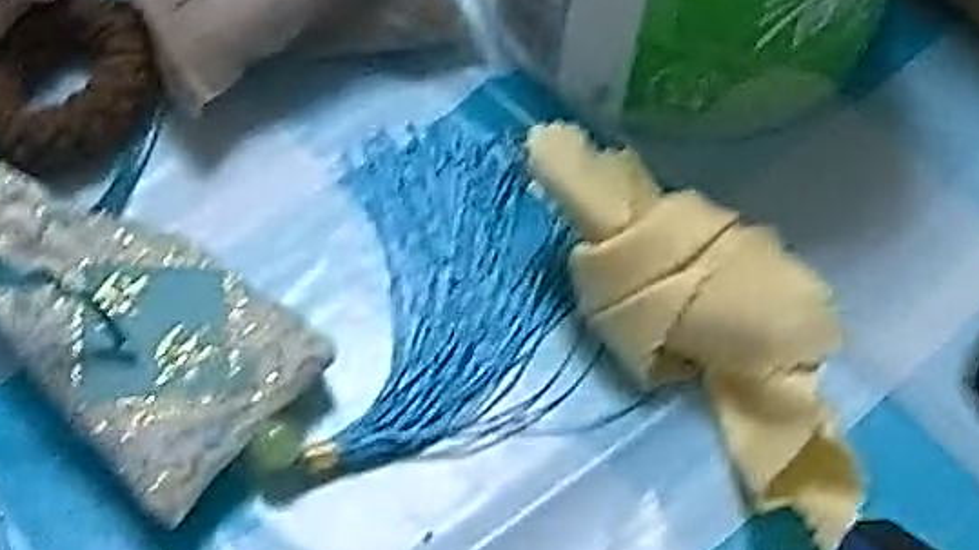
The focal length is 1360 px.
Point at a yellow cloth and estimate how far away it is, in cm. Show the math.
Location: (694, 311)
Opposite edges: (536, 127), (860, 474)
Size in the image = √((860 − 536)² + (474 − 127)²) = 475 px
Real size ≈ 9.1 cm
Depth = focal length × real size / size in the image = 1360 × 9.1 / 475 = 26.1 cm
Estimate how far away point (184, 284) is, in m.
0.25
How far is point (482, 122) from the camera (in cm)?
29.9
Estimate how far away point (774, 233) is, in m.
0.28
